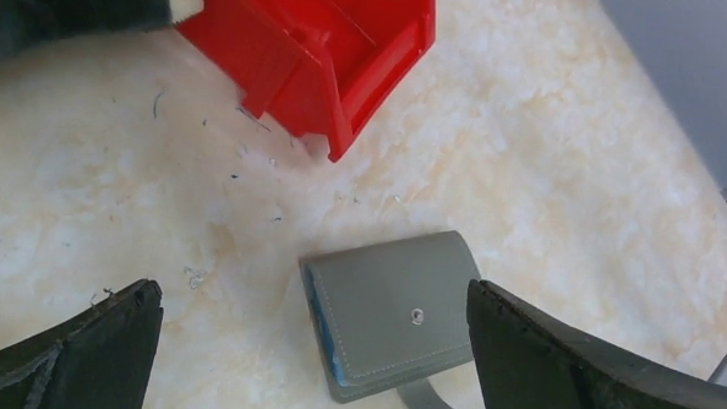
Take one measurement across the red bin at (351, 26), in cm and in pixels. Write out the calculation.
Physical size ≈ 14.4 cm
Edge pixels: (197, 46), (428, 46)
Apparent size = 428 - 197 = 231 px
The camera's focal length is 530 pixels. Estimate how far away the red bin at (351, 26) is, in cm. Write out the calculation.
Depth = focal length · physical size / apparent size = 530 · 14.4 / 231 = 33.0 cm
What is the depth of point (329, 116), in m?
0.275
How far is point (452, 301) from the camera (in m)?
0.304
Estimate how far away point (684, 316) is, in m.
0.417
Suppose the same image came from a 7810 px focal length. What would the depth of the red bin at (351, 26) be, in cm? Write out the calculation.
Depth = focal length · physical size / apparent size = 7810 · 14.4 / 231 = 486.9 cm
